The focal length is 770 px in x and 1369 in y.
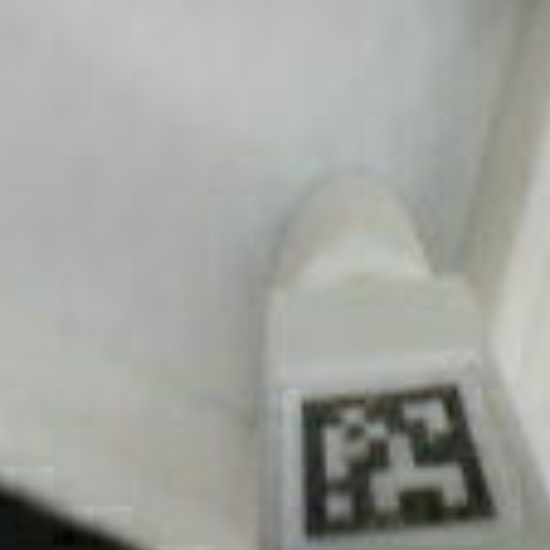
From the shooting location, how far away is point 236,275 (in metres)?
0.157

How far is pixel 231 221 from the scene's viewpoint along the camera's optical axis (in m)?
0.155

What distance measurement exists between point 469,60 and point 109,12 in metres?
0.069

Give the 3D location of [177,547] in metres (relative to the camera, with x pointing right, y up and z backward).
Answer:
(-0.017, -0.026, -0.135)

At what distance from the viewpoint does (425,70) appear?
149 mm

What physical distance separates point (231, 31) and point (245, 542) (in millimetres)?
54

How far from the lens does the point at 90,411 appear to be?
13.9 cm

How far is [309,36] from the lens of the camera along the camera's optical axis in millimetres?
148

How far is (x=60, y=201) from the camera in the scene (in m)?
0.155

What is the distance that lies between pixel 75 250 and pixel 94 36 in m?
0.024

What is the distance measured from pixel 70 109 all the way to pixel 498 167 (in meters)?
0.081

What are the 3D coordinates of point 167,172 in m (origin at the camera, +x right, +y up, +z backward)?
(-0.021, 0.011, -0.153)

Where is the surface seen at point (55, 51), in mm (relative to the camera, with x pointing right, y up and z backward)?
(-40, 23, -150)

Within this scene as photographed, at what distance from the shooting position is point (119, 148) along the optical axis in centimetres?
15.3

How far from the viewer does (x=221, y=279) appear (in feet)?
0.514

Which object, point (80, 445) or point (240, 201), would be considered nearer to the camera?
point (80, 445)

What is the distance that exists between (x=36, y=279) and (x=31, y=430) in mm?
29

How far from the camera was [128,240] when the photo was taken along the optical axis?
156 mm

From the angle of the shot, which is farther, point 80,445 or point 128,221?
point 128,221
